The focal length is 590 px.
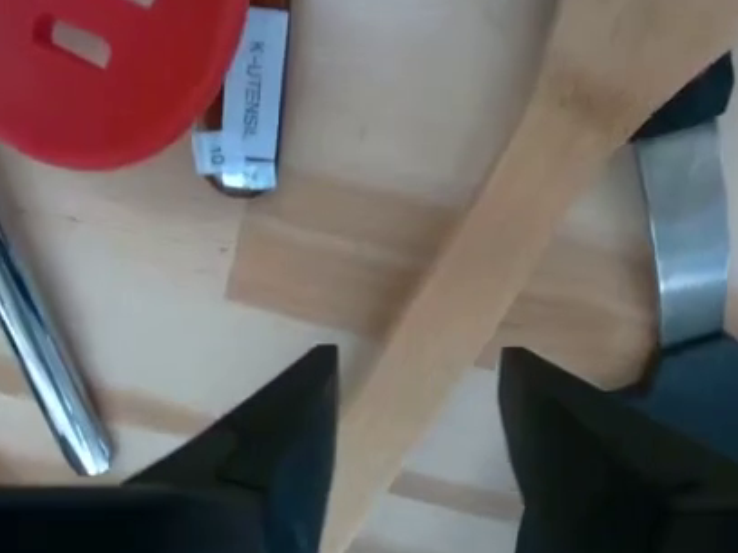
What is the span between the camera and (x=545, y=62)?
0.11m

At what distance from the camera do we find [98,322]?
15.4 cm

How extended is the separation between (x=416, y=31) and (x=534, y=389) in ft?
0.28

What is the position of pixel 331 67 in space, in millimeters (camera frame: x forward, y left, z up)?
(134, 9, 48)

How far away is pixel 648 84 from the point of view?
109mm

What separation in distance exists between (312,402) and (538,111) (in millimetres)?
74

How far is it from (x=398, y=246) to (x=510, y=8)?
2.36 inches

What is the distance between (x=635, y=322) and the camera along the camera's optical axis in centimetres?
15.1

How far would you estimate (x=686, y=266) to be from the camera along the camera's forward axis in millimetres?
142

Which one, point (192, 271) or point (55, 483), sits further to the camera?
point (55, 483)

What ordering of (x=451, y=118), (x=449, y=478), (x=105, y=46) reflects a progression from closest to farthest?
1. (x=105, y=46)
2. (x=451, y=118)
3. (x=449, y=478)

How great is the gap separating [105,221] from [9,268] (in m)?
0.03

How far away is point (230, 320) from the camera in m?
0.15

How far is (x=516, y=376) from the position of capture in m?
0.09

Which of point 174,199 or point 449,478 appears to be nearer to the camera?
point 174,199

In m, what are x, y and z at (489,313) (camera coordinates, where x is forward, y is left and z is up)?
(0.142, -0.029, -0.009)

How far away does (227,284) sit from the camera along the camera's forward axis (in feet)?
0.49

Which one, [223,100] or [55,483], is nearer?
[223,100]

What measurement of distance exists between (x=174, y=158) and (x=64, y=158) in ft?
0.13

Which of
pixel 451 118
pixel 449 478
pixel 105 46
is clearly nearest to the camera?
pixel 105 46

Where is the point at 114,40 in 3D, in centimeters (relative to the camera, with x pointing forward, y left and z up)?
(10.9, 4.8, 4.4)

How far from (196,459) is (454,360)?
9.2cm

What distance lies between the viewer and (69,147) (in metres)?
0.10
